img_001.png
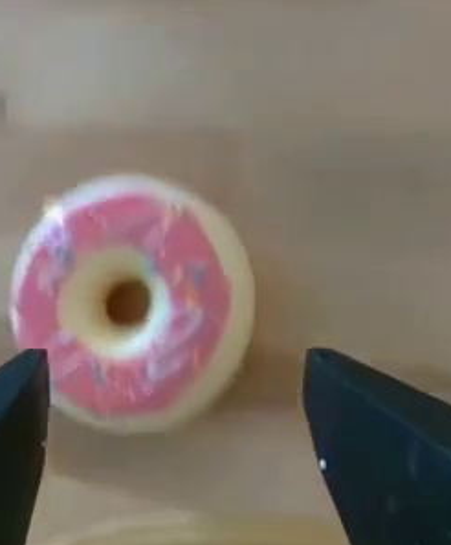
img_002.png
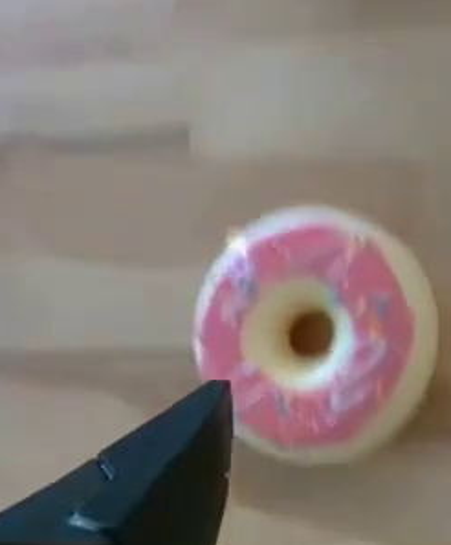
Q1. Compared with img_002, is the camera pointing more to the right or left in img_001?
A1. Right.

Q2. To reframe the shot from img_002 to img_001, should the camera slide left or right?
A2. Right.

